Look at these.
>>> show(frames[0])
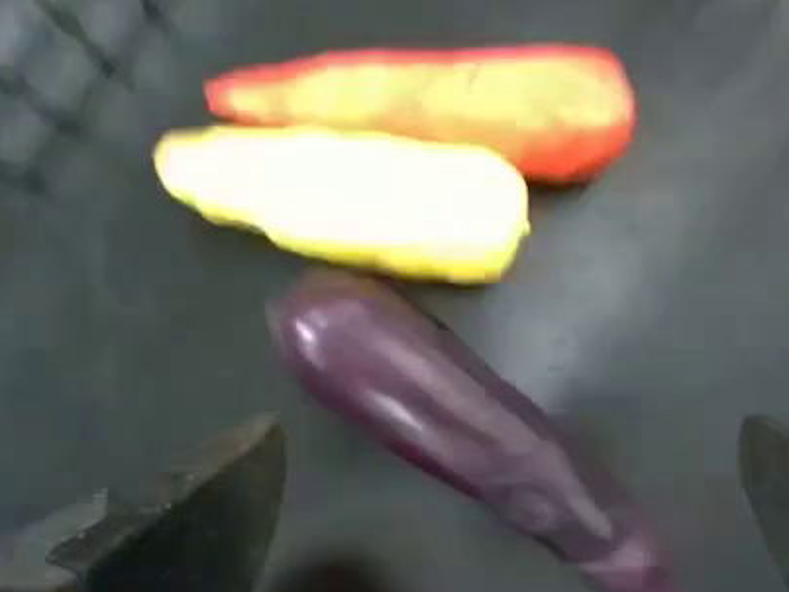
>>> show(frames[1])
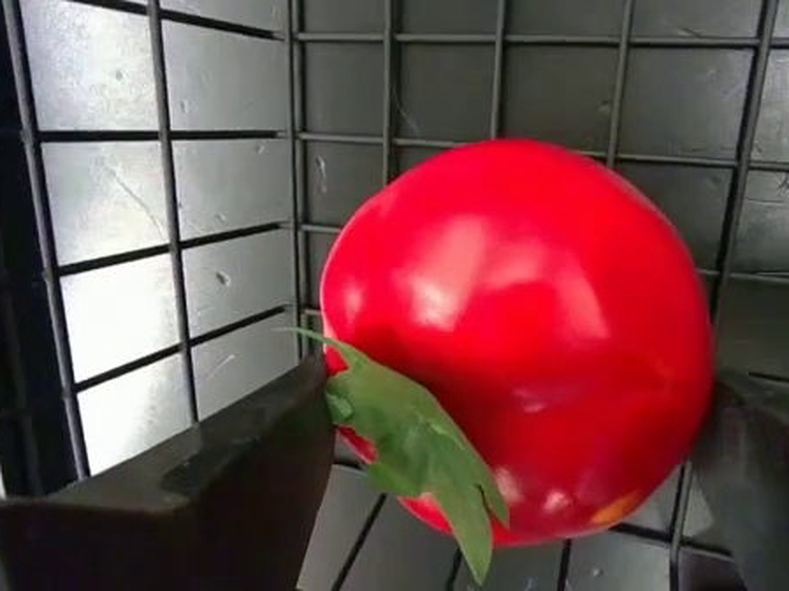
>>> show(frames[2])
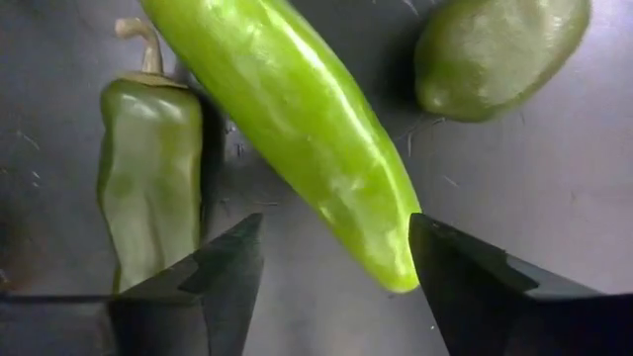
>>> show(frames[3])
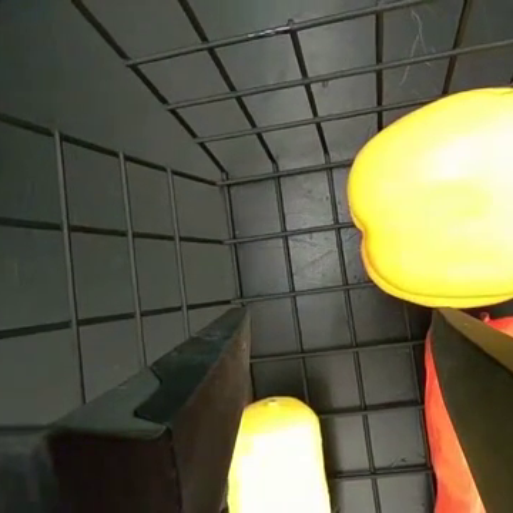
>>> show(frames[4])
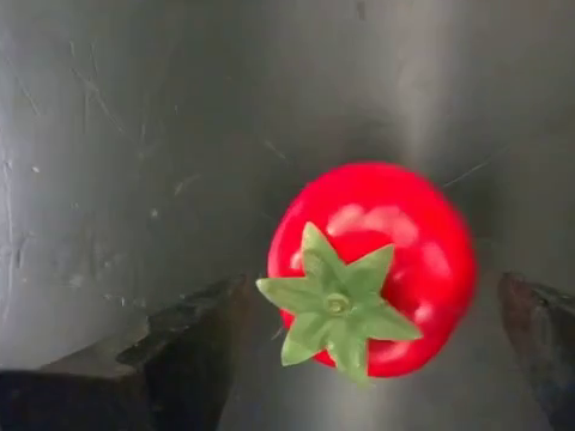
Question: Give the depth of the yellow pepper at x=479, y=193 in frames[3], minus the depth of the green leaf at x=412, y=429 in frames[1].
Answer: 59 mm.

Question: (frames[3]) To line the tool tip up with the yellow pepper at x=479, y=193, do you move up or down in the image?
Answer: Up.

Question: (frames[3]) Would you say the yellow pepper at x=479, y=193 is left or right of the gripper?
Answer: Right.

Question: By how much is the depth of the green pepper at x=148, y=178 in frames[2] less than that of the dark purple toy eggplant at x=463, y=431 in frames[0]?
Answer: 61 mm.

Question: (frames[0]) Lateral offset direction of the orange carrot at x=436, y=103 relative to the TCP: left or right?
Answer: Left.

